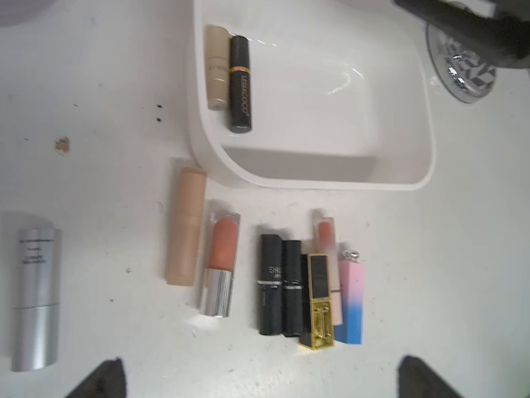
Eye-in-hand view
1. I want to know the distance between the gripper fingertips and the beige tube at (191,186). Answer in centimetres.
16.8 centimeters
